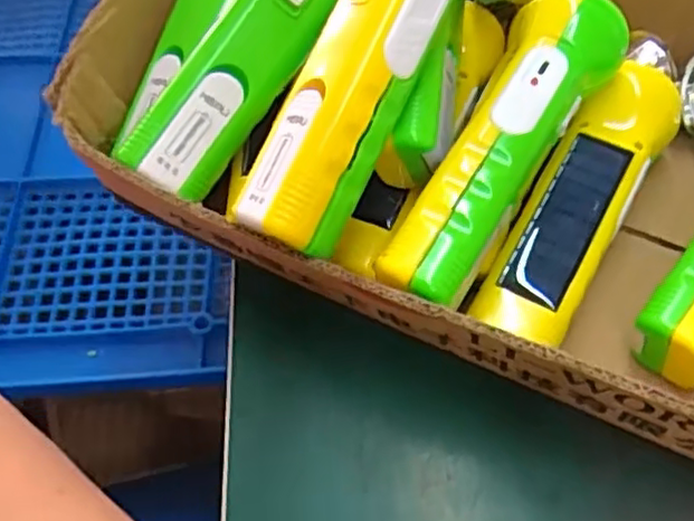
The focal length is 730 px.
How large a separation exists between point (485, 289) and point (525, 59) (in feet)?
0.33

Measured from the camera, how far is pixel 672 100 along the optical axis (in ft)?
1.15

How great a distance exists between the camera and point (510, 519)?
0.987 ft

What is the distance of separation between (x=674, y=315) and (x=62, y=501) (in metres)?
0.24

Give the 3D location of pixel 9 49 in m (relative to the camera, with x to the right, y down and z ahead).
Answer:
(-0.333, -0.210, 0.757)

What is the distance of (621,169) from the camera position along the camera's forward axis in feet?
1.09

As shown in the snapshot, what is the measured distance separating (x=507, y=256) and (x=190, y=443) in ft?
1.99

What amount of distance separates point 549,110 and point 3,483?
25.2 cm

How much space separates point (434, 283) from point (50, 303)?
16.38 inches

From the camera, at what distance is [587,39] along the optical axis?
31.3 cm

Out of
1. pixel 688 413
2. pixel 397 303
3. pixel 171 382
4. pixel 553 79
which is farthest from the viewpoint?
pixel 171 382

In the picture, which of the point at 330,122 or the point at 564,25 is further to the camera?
the point at 564,25

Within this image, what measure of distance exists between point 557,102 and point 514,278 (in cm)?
7.8

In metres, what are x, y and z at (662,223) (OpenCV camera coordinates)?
(0.167, -0.020, 0.374)

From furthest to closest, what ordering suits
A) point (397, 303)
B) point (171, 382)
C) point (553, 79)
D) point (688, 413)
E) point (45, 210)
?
point (45, 210), point (171, 382), point (553, 79), point (397, 303), point (688, 413)

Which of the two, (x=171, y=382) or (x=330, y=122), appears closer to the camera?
(x=330, y=122)

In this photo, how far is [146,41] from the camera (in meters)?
0.40

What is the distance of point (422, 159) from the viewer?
30.8 centimetres

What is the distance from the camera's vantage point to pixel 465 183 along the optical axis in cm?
29.3

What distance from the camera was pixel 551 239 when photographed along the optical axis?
32.1 cm

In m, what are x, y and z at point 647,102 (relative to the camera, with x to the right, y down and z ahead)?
(0.148, -0.078, 0.347)

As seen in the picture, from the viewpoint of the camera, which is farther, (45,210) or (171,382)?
(45,210)

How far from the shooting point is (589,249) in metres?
0.32
